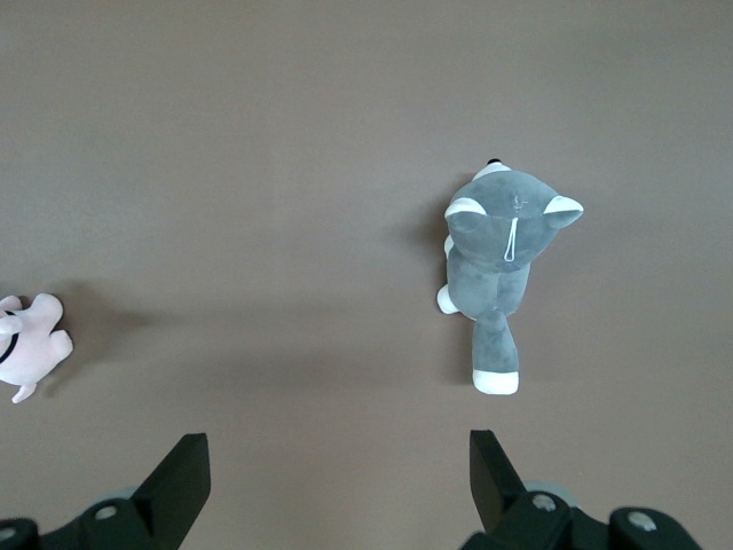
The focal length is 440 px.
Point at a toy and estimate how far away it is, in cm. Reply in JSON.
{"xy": [31, 350], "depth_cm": 56.4}
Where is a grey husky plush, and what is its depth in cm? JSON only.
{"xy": [505, 217], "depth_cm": 44.9}
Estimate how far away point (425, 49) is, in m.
0.59
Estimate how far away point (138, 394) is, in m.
0.63
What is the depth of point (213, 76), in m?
0.59
